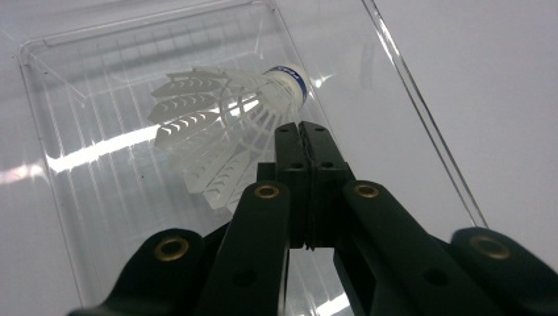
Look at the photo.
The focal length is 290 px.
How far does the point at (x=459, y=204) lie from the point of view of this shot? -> approx. 18.0 cm
